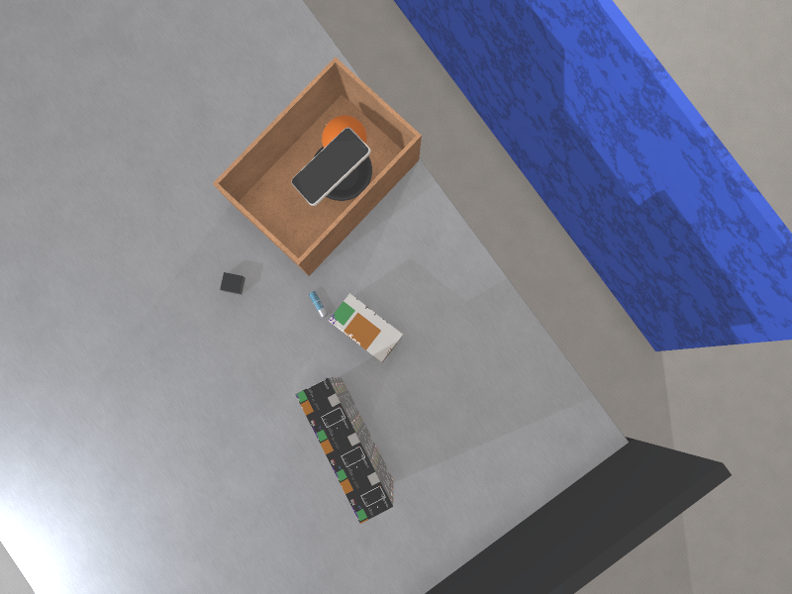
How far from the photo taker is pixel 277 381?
1.577 m

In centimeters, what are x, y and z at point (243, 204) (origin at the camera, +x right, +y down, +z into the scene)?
(-28.6, -17.3, 160.3)

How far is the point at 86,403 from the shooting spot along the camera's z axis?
157.3cm

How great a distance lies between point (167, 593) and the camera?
1542 millimetres

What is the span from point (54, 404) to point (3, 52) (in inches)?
26.58

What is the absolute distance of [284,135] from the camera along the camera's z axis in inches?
60.21

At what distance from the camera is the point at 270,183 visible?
5.272 feet

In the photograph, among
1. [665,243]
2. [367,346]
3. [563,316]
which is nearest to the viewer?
[367,346]

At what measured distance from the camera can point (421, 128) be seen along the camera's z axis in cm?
242.9

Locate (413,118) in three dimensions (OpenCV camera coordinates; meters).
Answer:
(0.049, -0.506, 2.431)

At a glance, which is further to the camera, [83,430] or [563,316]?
[563,316]

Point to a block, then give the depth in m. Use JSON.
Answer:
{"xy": [233, 283], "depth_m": 1.563}

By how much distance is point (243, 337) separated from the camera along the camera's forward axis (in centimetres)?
158.4

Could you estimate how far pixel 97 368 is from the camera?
1.578 meters

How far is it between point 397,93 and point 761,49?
104.8 cm

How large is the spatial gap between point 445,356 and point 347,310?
0.207 meters

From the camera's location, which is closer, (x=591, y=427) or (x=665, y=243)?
(x=591, y=427)

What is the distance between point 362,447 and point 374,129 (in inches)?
25.54
